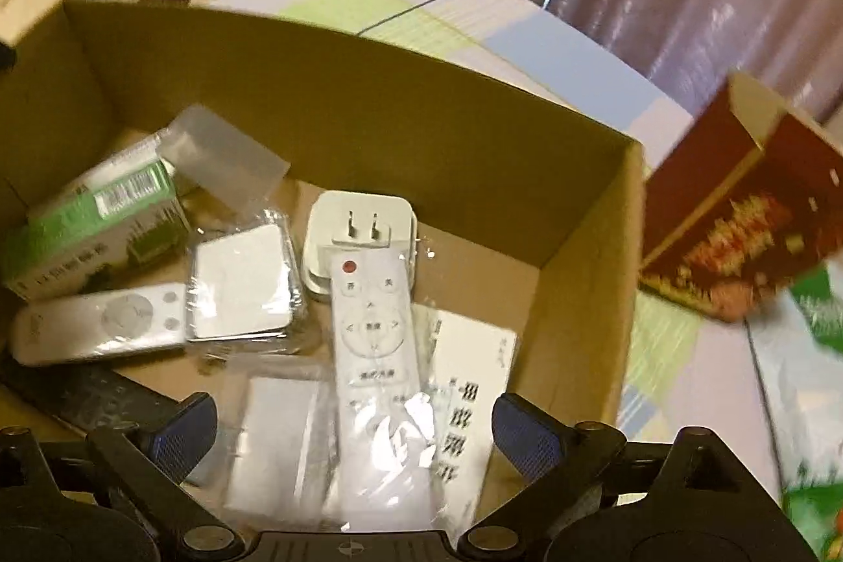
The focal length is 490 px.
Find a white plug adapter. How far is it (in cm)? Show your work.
Position in the image: (345, 222)
Opposite edges: (304, 243), (415, 248)
Apparent span = sqrt((415 - 304)^2 + (248 - 243)^2) = 111 px
Actual span: about 5.9 cm
Depth = focal length * actual span / apparent span = 490 * 5.9 / 111 = 26.0 cm
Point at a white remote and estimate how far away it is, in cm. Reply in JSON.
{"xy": [126, 321], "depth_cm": 24.4}
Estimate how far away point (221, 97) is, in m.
0.261
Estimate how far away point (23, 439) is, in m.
0.074
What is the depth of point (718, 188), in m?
0.187
